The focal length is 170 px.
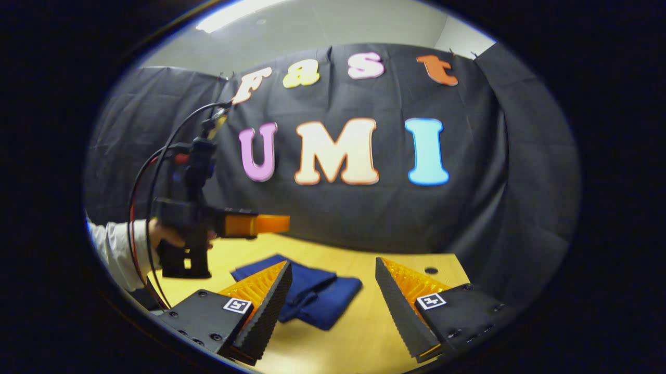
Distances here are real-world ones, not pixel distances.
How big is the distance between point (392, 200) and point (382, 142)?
263mm

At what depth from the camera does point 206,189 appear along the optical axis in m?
1.147

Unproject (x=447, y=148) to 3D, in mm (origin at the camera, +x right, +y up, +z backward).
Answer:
(440, 186, -519)

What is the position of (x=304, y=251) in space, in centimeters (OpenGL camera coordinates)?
(-13.6, -32.0, -72.2)

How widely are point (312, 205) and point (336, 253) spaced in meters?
0.272

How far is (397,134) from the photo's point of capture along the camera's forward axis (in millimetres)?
595

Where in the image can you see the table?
(353,332)

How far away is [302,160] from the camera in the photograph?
2.460 ft

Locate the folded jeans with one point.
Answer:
(312, 293)

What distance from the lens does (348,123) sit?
2.181 ft

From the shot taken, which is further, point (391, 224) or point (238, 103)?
point (238, 103)

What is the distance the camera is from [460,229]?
20.61 inches

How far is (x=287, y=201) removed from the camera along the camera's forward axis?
2.621 feet

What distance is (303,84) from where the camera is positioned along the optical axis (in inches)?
28.67

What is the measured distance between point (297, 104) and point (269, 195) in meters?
0.563

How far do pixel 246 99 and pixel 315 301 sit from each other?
1.336m

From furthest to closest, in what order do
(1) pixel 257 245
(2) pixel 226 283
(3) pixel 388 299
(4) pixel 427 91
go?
1. (1) pixel 257 245
2. (4) pixel 427 91
3. (2) pixel 226 283
4. (3) pixel 388 299

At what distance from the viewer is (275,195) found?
824mm
